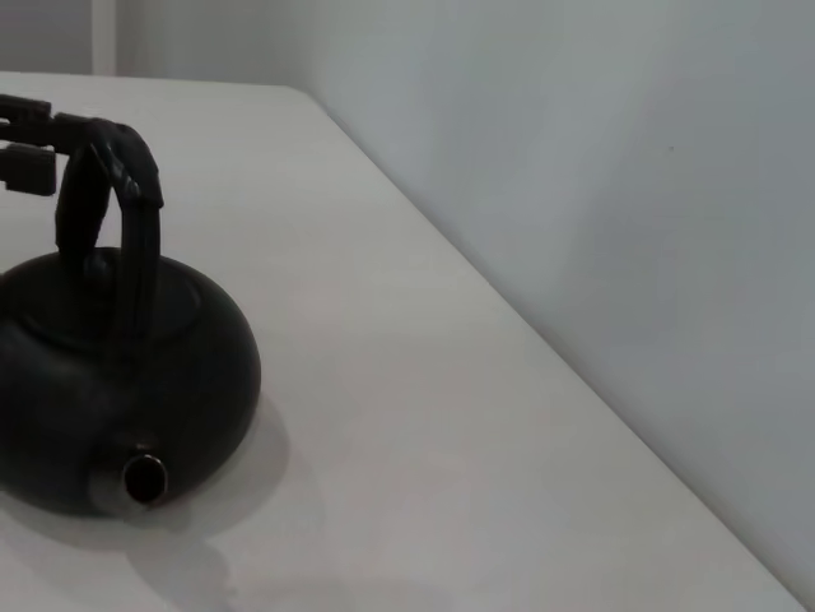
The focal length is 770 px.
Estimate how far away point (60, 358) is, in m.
0.295
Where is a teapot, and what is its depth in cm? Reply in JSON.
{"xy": [116, 383], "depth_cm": 29.5}
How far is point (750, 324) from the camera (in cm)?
40.7
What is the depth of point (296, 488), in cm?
37.5
